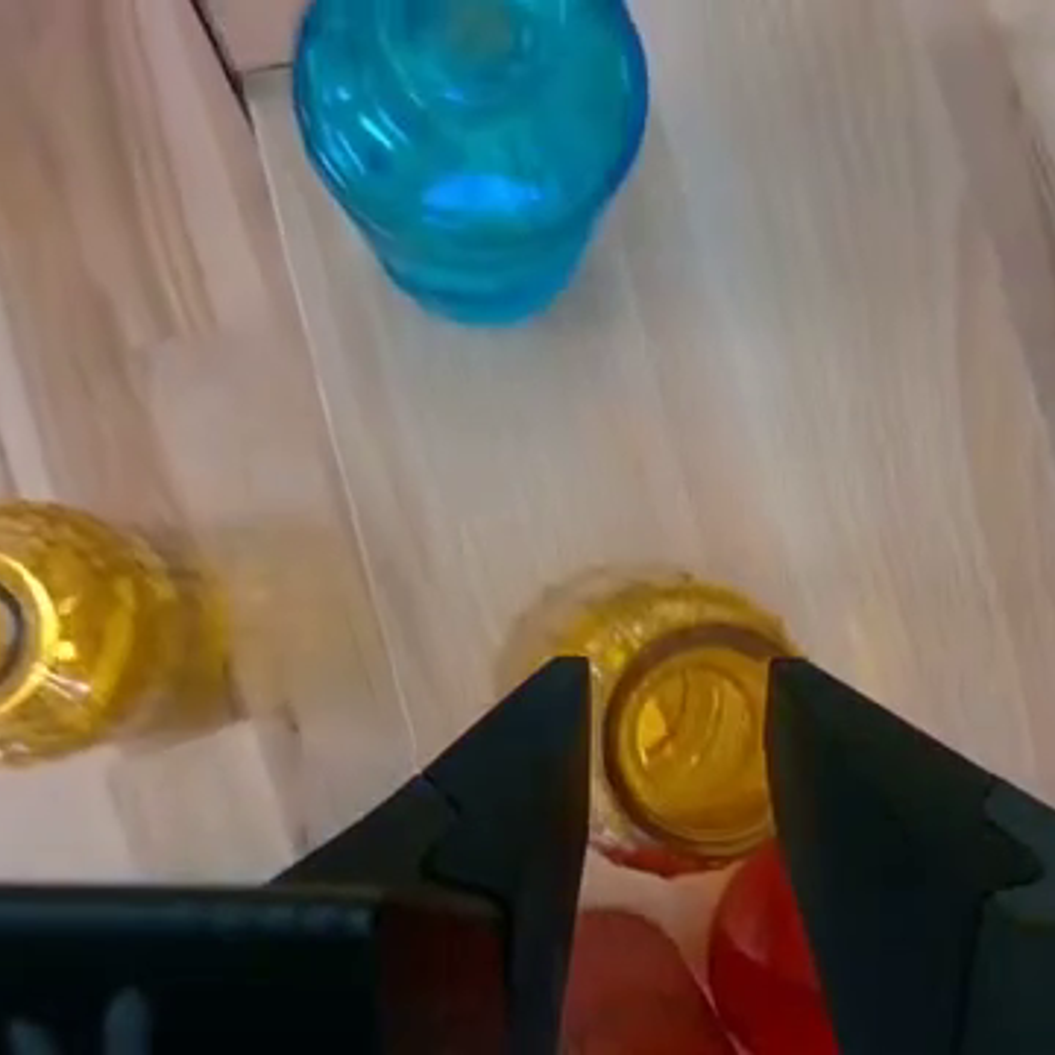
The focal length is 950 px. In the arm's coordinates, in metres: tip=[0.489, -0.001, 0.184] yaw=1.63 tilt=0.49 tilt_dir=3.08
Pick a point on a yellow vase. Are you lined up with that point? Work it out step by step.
Yellow vase: pixel (42, 631)
Going straight down, the gripper lands at: (658, 693)
Error right in the image ≈ -0.120 m
Error up in the image ≈ 0.011 m
Image right, in the arm's axes = (cos(yaw), sin(yaw)) = (cos(1.63), sin(1.63)) = (-0.059, 0.998)
Image up, in the arm's axes = (-sin(yaw), cos(yaw)) = (-0.998, -0.059)
Move = error right * image right + error up * image up = -0.120 * (-0.059, 0.998) + 0.011 * (-0.998, -0.059) = (-0.004, -0.120) m
New position = tip + move = (0.489, -0.001) + (-0.004, -0.120) = (0.485, -0.121) m
Length of the move = sqrt((-0.004)^2 + (-0.120)^2) = 0.120 m
Lined up (within 0.02 m)? 0.120 >= 0.02, so no
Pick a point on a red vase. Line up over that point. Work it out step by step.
Red vase: pixel (763, 983)
Going straight down, the gripper lands at: (658, 693)
Error right in the image ≈ 0.032 m
Error up in the image ≈ -0.065 m
Image right, in the arm's axes = (cos(yaw), sin(yaw)) = (cos(1.63), sin(1.63)) = (-0.059, 0.998)
Image up, in the arm's axes = (-sin(yaw), cos(yaw)) = (-0.998, -0.059)
Move = error right * image right + error up * image up = 0.032 * (-0.059, 0.998) + (-0.065) * (-0.998, -0.059) = (0.063, 0.036) m
New position = tip + move = (0.489, -0.001) + (0.063, 0.036) = (0.552, 0.035) m
Length of the move = sqrt(0.063^2 + 0.036^2) = 0.073 m
Lined up already (within 0.02 m)? 0.073 >= 0.02, so no
